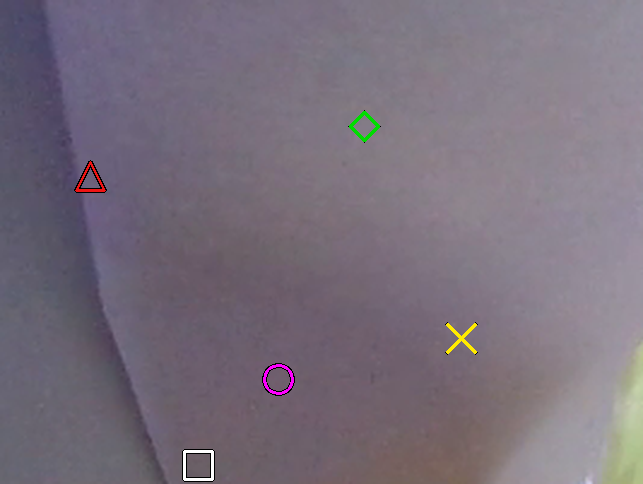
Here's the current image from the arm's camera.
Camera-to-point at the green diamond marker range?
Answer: 7.3 centimetres
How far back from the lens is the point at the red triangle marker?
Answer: 6.1 centimetres
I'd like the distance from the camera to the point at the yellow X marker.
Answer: 8.5 centimetres
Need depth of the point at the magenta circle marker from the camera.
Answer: 7.4 centimetres
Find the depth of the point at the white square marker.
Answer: 7.2 centimetres
